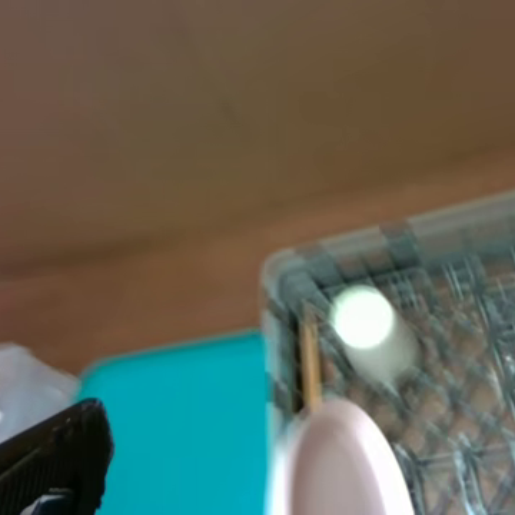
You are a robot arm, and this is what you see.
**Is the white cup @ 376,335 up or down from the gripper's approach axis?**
down

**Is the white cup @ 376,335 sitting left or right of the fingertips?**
right

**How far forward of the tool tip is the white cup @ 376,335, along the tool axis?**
roughly 282mm

